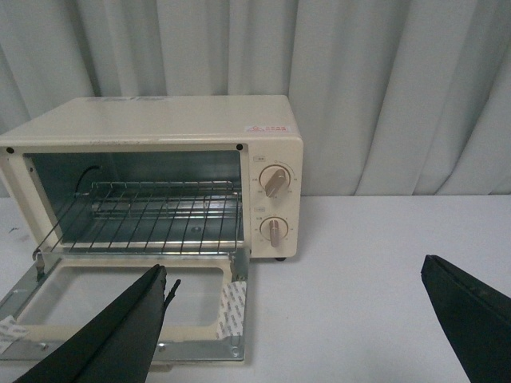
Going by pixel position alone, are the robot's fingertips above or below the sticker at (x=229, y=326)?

above

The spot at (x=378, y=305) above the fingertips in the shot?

no

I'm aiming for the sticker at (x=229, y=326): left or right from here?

left

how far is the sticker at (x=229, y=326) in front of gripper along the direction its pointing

15.1 cm

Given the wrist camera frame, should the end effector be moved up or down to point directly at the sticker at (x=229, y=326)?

down

